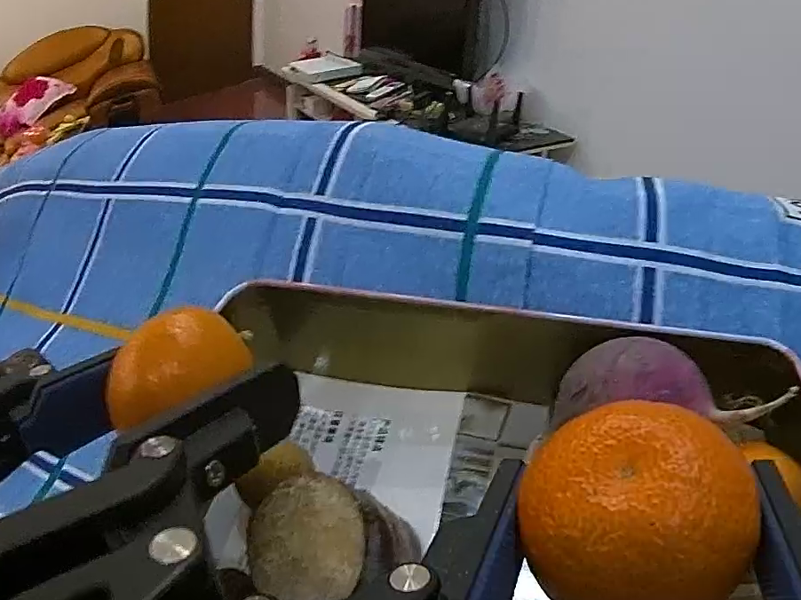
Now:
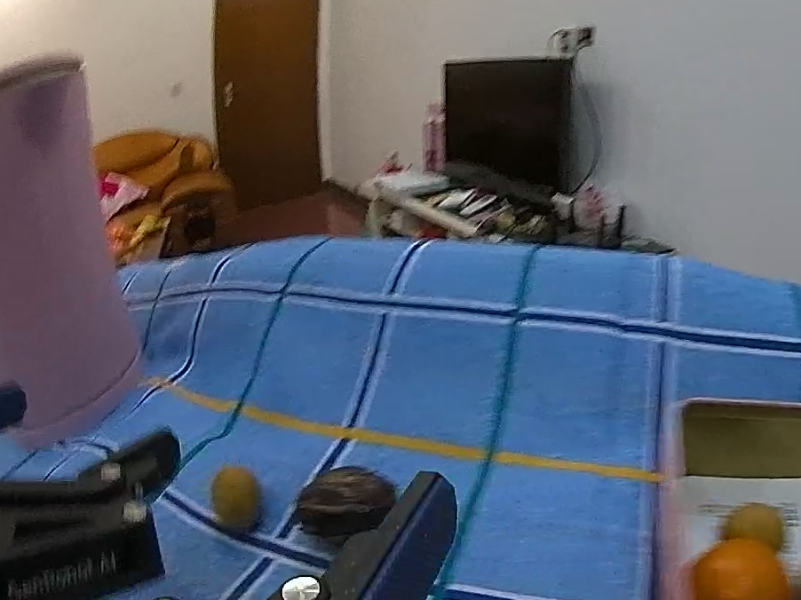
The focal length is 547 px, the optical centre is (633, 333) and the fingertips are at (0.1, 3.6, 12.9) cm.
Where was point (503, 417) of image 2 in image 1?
[163, 301]
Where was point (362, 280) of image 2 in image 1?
[103, 167]
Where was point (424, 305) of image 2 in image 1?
[136, 188]
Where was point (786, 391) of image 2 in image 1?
[432, 282]
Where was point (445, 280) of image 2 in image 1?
[158, 162]
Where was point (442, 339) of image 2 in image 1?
[140, 222]
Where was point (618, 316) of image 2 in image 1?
[280, 190]
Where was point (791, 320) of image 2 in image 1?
[465, 193]
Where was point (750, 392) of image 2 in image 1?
[391, 278]
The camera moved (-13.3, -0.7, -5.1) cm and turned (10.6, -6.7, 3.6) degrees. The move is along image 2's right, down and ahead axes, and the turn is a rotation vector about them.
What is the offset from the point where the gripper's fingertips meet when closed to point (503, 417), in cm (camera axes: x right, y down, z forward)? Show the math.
Same point in image 1: (163, 301)
Lens distortion: too large to triangulate
Depth ~ 25.8 cm
Right of the camera ~ -6.3 cm
Down from the camera ~ 4.1 cm
From the fingertips = (right, down, depth) - fingertips = (-6.3, 4.1, 25.8) - (0.1, 3.6, 12.9) = (-6.4, 0.5, 12.9) cm
Between the fingers? no
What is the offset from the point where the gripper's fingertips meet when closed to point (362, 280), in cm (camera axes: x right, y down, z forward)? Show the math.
Same point in image 1: (103, 167)
Lens distortion: too large to triangulate
Depth ~ 29.4 cm
Right of the camera ~ -16.0 cm
Down from the camera ~ -3.2 cm
From the fingertips = (right, down, depth) - fingertips = (-16.0, -3.2, 29.4) - (0.1, 3.6, 12.9) = (-16.1, -6.8, 16.5) cm
Between the fingers? no
